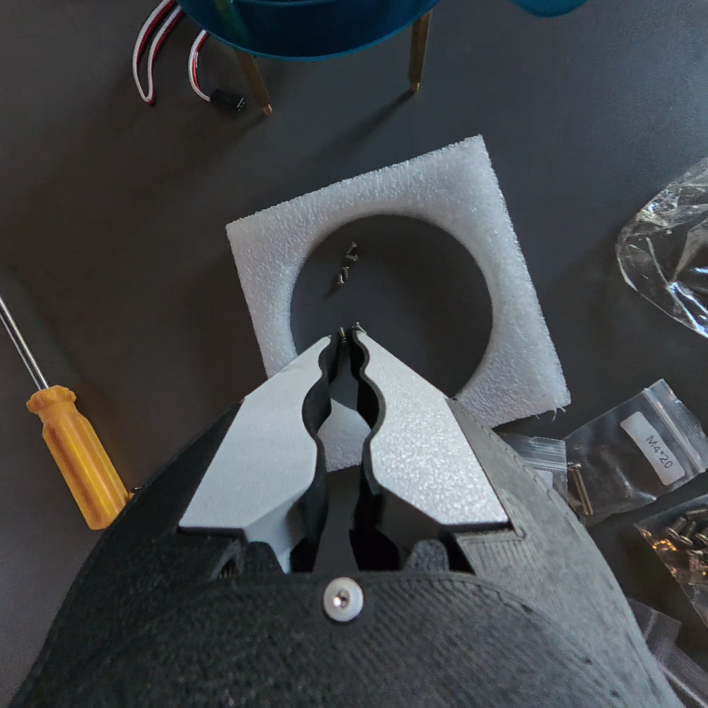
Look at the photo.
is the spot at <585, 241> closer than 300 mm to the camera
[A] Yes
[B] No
[A] Yes

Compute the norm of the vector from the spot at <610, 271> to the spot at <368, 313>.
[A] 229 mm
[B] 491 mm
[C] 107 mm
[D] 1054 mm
[C] 107 mm

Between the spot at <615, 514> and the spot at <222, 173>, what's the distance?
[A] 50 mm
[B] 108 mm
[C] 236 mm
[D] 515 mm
[C] 236 mm

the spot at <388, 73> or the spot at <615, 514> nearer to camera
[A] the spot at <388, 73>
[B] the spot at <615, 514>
[B] the spot at <615, 514>

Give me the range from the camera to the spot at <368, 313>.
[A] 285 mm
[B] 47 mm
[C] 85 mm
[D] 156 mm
[D] 156 mm

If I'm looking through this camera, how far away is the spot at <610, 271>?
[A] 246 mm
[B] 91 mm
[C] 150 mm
[C] 150 mm

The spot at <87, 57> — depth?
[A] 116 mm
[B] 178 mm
[B] 178 mm

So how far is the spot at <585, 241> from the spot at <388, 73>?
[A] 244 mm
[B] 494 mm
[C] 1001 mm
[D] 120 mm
[D] 120 mm

